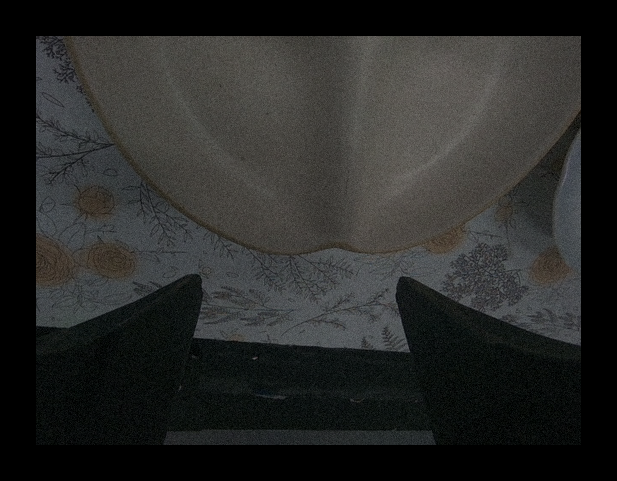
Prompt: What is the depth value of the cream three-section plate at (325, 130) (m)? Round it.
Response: Around 0.15 m.

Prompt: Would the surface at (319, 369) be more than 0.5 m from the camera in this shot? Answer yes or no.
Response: No.

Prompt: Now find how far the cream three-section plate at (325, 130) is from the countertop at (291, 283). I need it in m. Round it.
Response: Around 0.11 m.

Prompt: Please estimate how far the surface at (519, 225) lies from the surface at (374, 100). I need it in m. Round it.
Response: Around 0.16 m.

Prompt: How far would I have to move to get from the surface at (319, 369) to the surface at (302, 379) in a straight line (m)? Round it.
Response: Around 0.02 m.

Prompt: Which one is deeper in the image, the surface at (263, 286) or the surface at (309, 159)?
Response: The surface at (263, 286).

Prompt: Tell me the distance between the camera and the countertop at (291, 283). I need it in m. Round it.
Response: Around 0.23 m.

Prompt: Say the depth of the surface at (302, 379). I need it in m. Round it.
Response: Around 0.29 m.

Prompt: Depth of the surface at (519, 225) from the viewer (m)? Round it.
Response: Around 0.23 m.

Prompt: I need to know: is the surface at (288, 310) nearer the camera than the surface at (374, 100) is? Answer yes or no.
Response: No.

